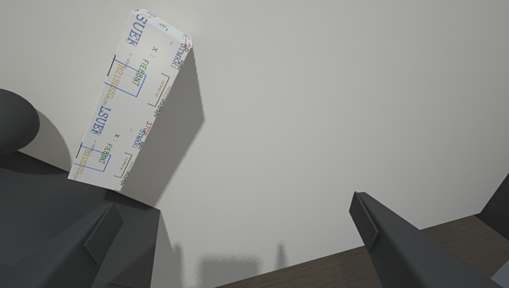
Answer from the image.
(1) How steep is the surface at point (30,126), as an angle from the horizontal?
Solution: 79°
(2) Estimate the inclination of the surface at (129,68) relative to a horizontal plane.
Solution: 0°
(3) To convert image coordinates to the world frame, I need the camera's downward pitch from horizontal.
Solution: 56°
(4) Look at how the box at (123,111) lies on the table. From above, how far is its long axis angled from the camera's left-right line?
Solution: 56°
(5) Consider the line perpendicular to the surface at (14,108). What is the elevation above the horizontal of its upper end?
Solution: 15°
